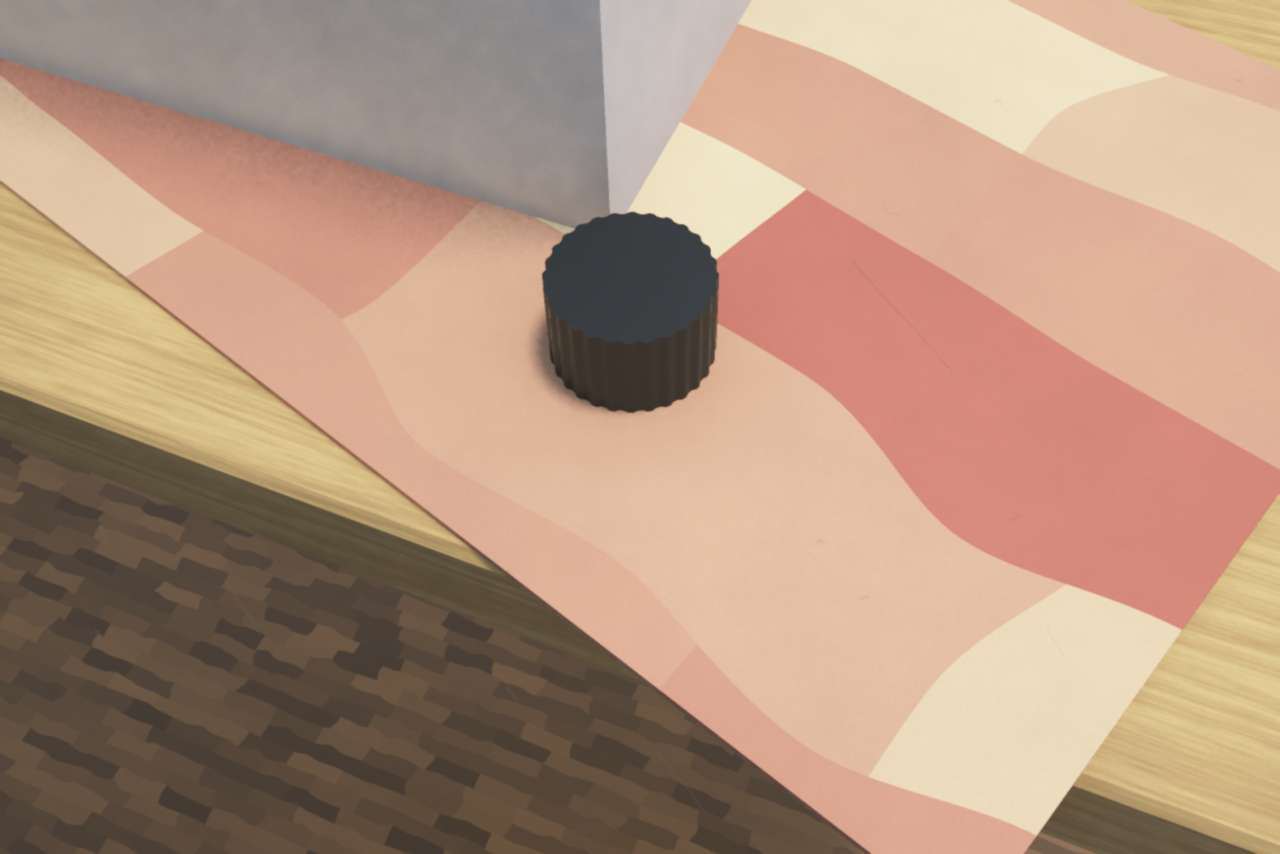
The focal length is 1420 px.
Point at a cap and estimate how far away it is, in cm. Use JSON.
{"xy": [631, 311], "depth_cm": 28.4}
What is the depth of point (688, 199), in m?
0.334
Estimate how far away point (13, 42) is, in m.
0.361
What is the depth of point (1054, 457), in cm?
28.9
